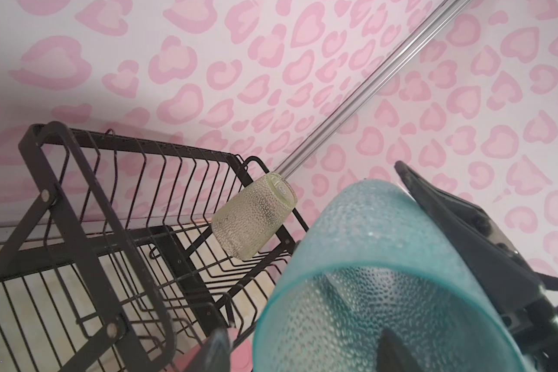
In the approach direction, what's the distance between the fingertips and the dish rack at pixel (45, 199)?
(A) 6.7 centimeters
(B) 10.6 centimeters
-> B
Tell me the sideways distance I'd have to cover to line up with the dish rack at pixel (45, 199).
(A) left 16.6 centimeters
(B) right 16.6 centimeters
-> A
